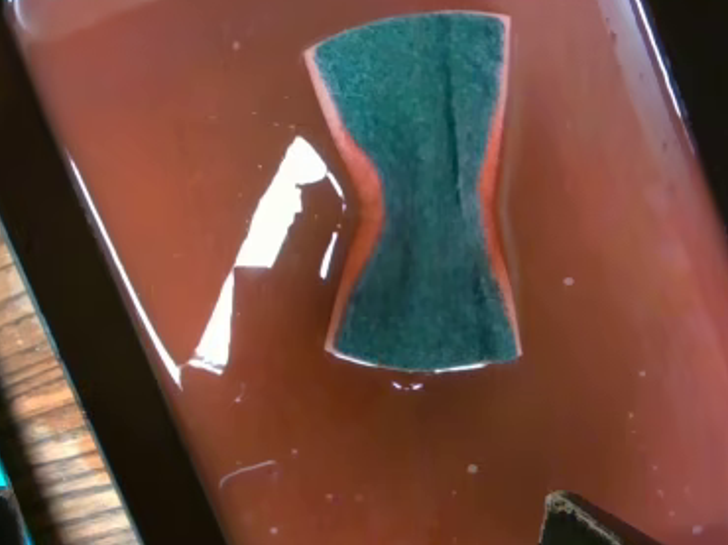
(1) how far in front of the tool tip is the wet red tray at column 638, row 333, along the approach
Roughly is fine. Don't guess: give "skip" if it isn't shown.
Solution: about 0.09 metres
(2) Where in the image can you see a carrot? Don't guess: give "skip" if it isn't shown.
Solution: skip
